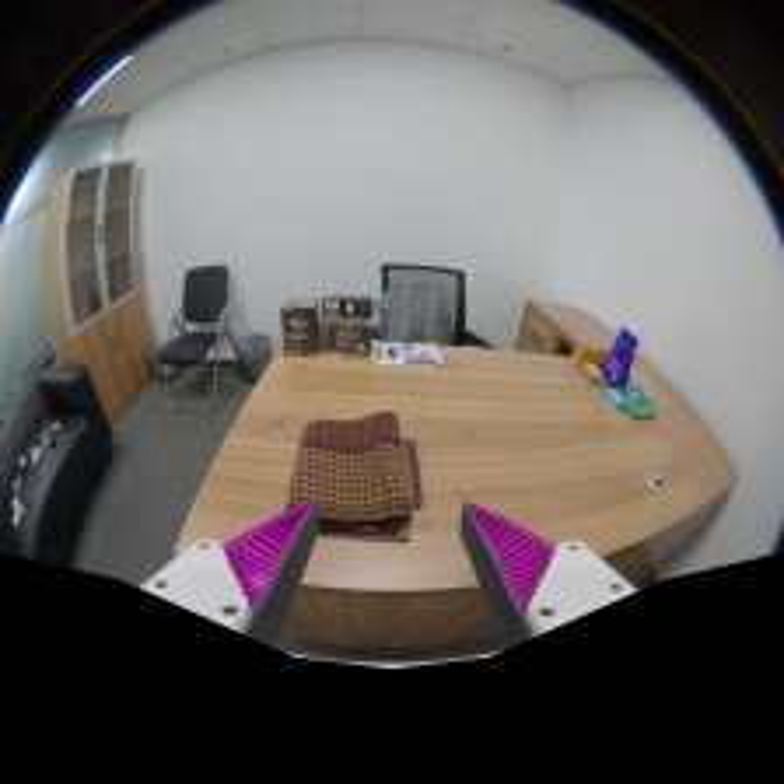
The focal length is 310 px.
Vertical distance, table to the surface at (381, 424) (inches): 2.5
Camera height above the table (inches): 15.7
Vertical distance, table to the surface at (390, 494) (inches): 1.6
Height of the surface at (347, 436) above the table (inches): 1.5
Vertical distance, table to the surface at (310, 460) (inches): 1.8
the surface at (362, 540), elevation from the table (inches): 0.0
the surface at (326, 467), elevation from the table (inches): 1.5
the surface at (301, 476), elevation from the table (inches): 1.7
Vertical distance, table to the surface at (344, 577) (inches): 0.0
